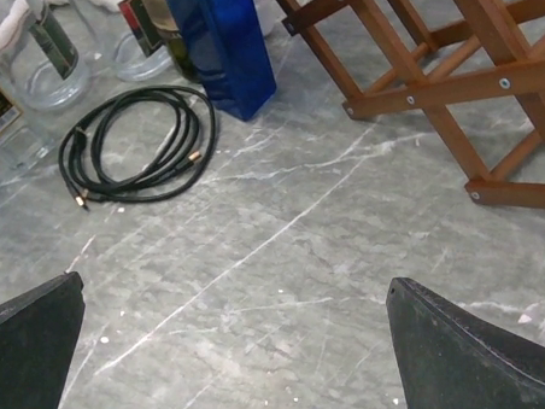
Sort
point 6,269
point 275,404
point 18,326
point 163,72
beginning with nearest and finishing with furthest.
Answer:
1. point 18,326
2. point 275,404
3. point 6,269
4. point 163,72

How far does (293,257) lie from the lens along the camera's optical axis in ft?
1.60

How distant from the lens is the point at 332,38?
0.63 meters

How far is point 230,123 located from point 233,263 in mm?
173

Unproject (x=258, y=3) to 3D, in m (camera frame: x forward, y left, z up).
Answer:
(0.601, 0.016, 0.229)

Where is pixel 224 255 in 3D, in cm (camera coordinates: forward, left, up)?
(50.4, 4.6, -4.9)

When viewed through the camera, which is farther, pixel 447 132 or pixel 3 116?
pixel 3 116

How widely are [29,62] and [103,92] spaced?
0.299 feet

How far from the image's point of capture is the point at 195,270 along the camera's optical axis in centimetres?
50.2

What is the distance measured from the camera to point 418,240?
18.65 inches

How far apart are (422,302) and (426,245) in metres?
0.37

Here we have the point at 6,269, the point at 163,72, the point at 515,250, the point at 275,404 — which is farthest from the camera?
the point at 163,72

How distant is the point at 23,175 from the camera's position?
0.61 metres

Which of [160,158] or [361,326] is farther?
[160,158]

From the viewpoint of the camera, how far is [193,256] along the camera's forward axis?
511mm

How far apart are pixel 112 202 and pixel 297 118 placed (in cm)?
22.1

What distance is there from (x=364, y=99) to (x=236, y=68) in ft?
0.44

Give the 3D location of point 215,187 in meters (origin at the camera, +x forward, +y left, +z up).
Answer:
(0.548, 0.060, 0.017)

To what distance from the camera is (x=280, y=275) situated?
1.580 ft

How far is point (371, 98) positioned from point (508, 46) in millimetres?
168

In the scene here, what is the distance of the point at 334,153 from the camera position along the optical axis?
1.772ft

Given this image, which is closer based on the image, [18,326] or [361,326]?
[18,326]

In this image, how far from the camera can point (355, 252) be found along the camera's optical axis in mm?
480
